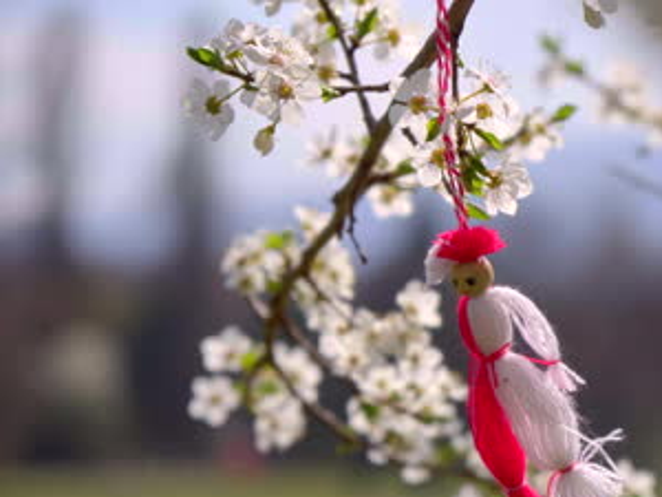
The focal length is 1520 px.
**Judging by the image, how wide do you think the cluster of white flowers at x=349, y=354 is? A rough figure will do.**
Roughly 81 millimeters.

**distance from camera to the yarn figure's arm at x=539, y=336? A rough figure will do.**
Somewhere near 479 millimeters.

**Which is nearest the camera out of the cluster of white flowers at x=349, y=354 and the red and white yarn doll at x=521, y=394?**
The red and white yarn doll.

